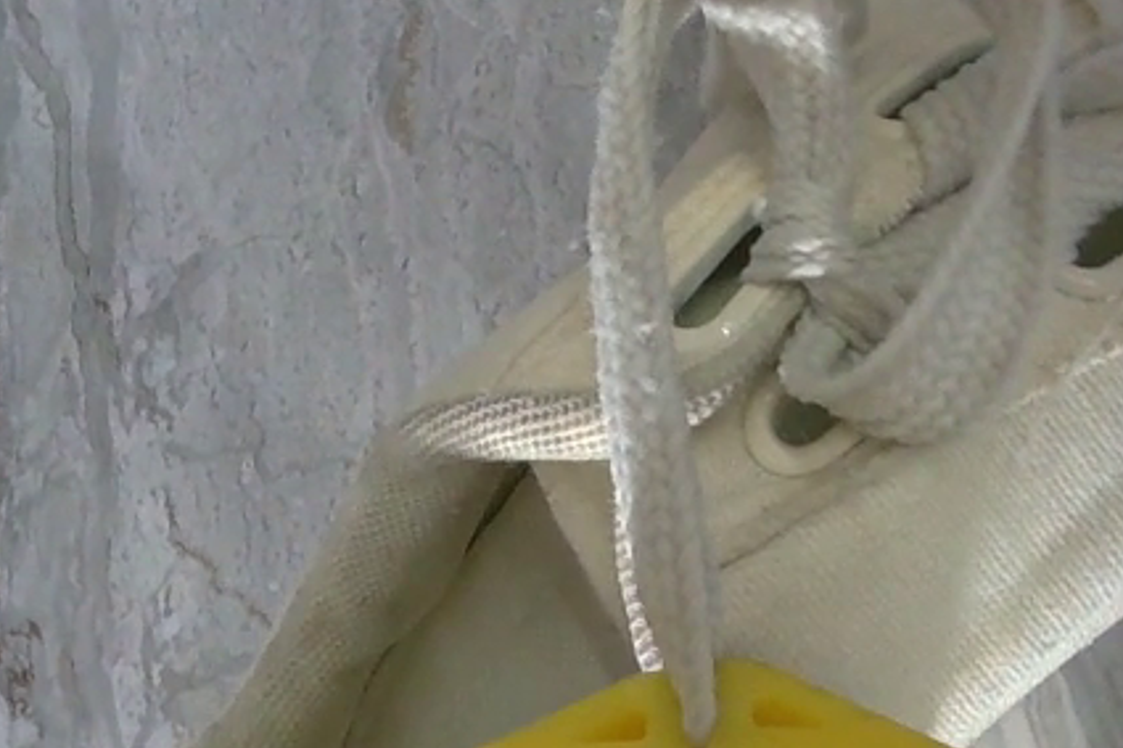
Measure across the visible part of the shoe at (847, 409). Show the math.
Actual size ≈ 6.4 cm
Edges: (677, 167), (1039, 681)
Size in pixels = √((1039 - 677)² + (681 - 167)²) = 629 px
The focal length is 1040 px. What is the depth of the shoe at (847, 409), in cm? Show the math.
Depth = focal length × actual size / size in pixels = 1040 × 6.4 / 629 = 10.6 cm
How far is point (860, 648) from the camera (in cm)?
9.6
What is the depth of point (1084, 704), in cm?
15.4
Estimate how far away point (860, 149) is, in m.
0.10
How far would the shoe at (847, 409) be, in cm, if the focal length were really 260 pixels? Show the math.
Depth = focal length × actual size / size in pixels = 260 × 6.4 / 629 = 2.6 cm
